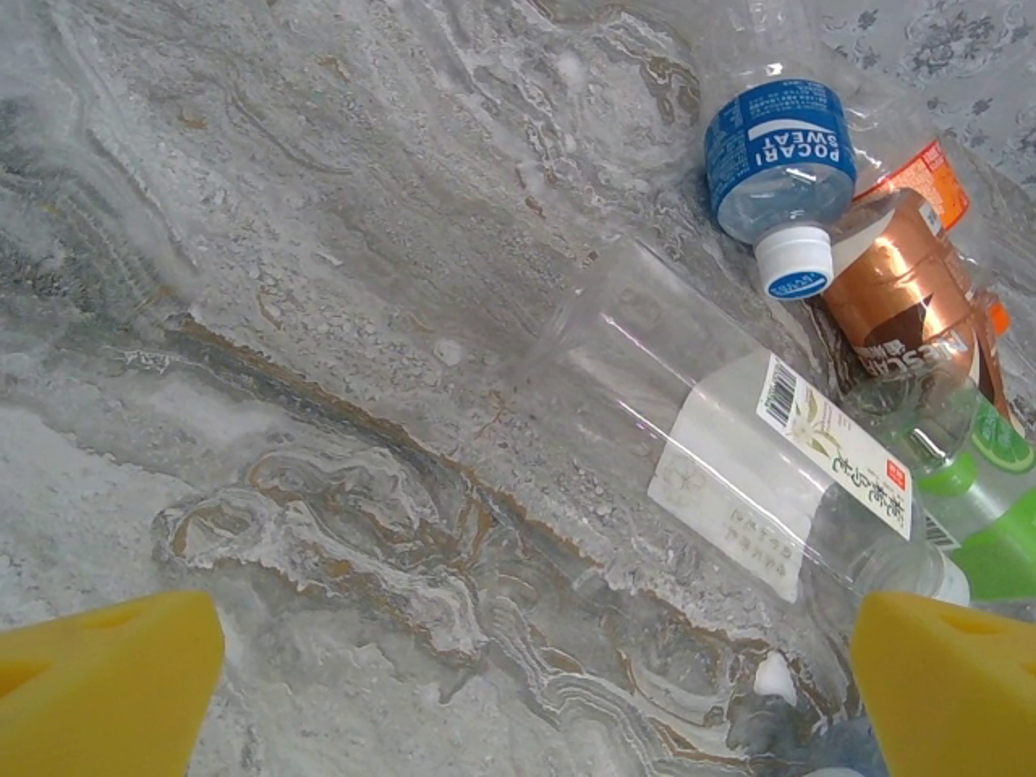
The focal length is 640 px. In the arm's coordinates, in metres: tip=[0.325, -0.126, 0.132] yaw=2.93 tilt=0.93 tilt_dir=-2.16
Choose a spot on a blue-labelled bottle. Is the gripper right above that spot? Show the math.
Blue-labelled bottle: at (779, 146)
Where the gripper would land: (364, 643)
Offset right in the picture ≈ 0.145 m
Offset up in the picture ≈ 0.198 m
Picture right, in the arm's axes = (cos(yaw), sin(yaw)) = (cos(2.93), sin(2.93)) = (-0.978, 0.210)
Picture up, in the arm's axes = (-sin(yaw), cos(yaw)) = (-0.210, -0.978)
Move = offset right × picture right + offset up × picture up = 0.145 × (-0.978, 0.210) + 0.198 × (-0.210, -0.978) = (-0.183, -0.163) m
Goal = tip + move = (0.325, -0.126) + (-0.183, -0.163) = (0.142, -0.289) m
Distance to move = √((-0.183)² + (-0.163)²) = 0.245 m
Lined up (within 0.02 m)? 0.245 ≥ 0.02, so no
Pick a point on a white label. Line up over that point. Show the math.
White label: at (806, 420)
Where the gripper would land: (364, 643)
Offset right in the picture ≈ 0.140 m
Offset up in the picture ≈ 0.074 m
Picture right, in the arm's axes = (cos(yaw), sin(yaw)) = (cos(2.93), sin(2.93)) = (-0.978, 0.210)
Picture up, in the arm's axes = (-sin(yaw), cos(yaw)) = (-0.210, -0.978)
Move = offset right × picture right + offset up × picture up = 0.140 × (-0.978, 0.210) + 0.074 × (-0.210, -0.978) = (-0.152, -0.043) m
Goal = tip + move = (0.325, -0.126) + (-0.152, -0.043) = (0.173, -0.169) m
Distance to move = √((-0.152)² + (-0.043)²) = 0.158 m
Lined up already (within 0.02 m)? 0.158 ≥ 0.02, so no
